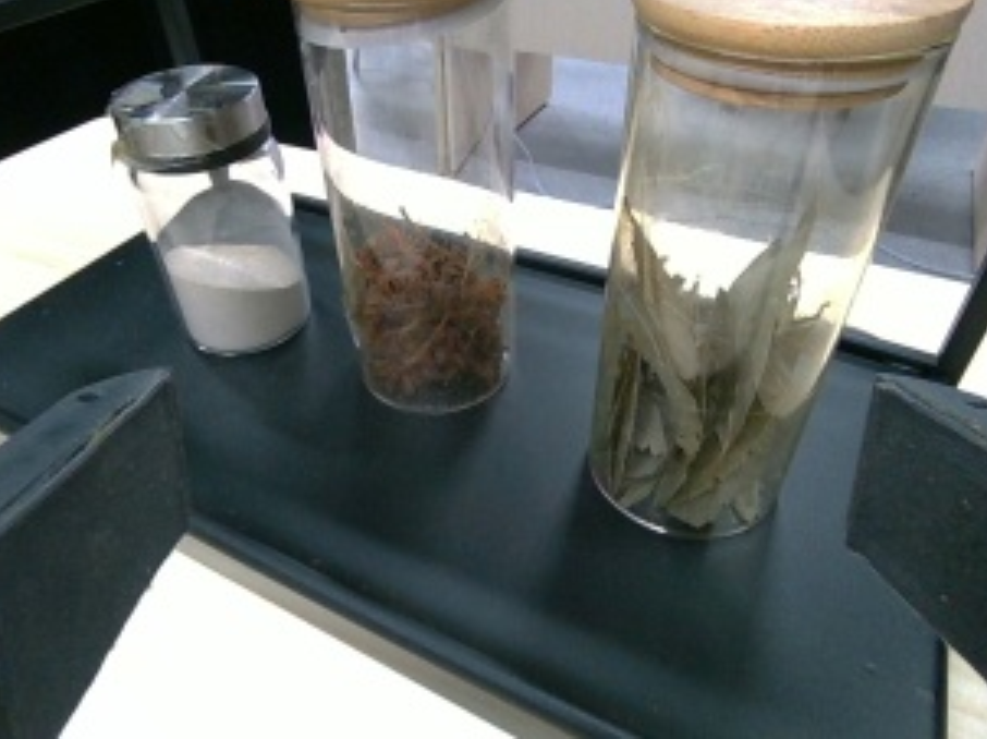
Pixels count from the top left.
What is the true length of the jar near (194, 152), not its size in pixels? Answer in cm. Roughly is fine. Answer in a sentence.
The span of the jar near (194, 152) along its longest direction is 11 centimeters.
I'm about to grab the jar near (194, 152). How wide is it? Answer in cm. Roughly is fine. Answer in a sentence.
Edge to edge, the jar near (194, 152) spans 6 centimeters.
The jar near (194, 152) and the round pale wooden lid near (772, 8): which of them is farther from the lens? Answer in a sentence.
In this photo, of the jar near (194, 152) and the round pale wooden lid near (772, 8), the more distant one is the jar.
